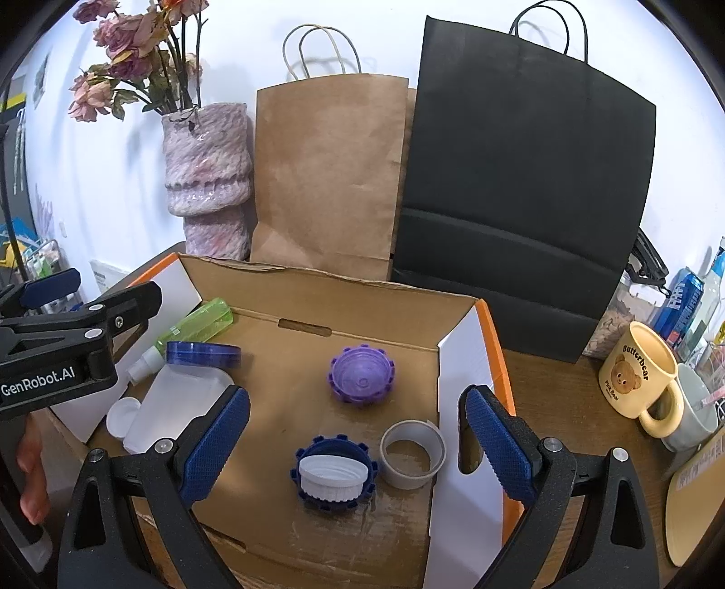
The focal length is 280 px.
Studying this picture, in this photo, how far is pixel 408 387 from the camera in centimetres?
23.0

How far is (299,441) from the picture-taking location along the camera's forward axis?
0.598 ft

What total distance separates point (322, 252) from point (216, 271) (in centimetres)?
12.6

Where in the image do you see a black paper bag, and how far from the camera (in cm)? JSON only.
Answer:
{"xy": [525, 190], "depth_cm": 19.7}

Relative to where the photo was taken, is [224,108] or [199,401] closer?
[199,401]

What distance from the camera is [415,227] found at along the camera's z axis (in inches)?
9.67

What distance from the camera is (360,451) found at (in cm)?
15.7

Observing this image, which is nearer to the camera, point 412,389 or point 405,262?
point 412,389

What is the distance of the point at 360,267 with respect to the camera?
0.320 m

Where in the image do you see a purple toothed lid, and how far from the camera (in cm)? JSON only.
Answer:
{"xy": [361, 374], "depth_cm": 21.4}

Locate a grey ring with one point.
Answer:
[412,453]

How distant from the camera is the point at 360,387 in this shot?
206mm

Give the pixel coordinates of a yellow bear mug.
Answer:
(638, 372)

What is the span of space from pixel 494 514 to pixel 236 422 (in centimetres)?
12.7

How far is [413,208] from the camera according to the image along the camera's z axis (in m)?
0.237

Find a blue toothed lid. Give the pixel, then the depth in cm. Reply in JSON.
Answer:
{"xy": [338, 447], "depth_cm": 16.0}

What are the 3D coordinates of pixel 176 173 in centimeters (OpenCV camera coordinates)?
(-22.7, -16.7, 26.3)

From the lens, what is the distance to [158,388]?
0.157m

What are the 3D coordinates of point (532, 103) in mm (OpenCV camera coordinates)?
(147, -173, 153)

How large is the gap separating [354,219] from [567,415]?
1.013ft

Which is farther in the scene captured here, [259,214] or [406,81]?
[259,214]

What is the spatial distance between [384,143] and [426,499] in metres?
0.317
